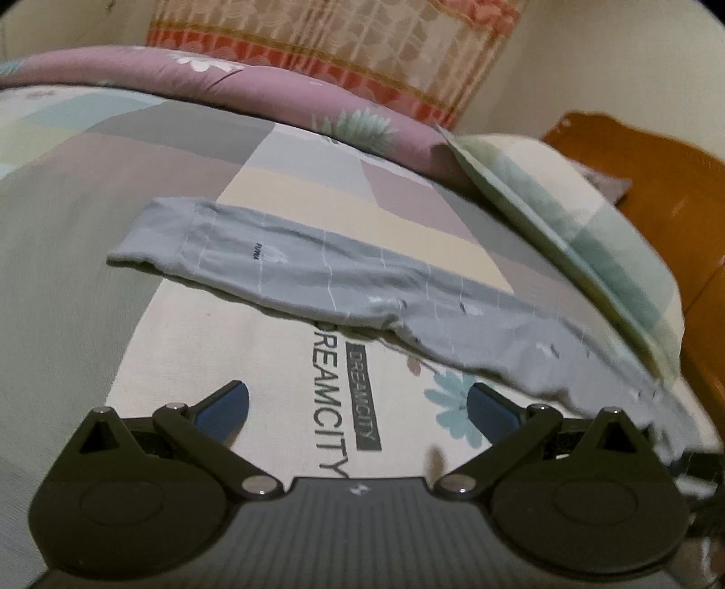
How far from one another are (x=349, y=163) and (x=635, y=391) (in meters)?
0.572

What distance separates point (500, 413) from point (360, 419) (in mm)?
82

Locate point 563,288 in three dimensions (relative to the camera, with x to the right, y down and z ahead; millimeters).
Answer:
(357, -30, 513)

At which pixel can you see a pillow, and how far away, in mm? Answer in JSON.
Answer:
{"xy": [585, 213], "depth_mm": 549}

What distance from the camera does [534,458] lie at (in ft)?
0.229

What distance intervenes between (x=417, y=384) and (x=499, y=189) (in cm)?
57.7

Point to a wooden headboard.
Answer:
(657, 181)

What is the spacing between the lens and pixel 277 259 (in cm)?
23.4

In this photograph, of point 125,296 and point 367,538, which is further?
point 125,296

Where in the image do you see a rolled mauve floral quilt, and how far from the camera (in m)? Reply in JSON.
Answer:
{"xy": [272, 91], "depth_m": 0.562}

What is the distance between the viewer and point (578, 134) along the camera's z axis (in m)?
1.181

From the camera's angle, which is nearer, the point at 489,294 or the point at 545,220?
the point at 489,294

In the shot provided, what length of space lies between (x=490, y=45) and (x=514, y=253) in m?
2.132

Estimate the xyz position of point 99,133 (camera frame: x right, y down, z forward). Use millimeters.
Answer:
(-326, -216, 287)

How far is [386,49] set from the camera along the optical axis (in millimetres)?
1678

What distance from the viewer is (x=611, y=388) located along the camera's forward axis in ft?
1.046

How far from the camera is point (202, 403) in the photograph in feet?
0.325

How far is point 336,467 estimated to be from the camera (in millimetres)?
138

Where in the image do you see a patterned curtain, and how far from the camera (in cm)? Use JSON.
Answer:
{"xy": [345, 50], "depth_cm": 166.3}

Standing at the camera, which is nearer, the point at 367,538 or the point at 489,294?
the point at 367,538

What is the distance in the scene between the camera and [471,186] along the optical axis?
0.715 metres
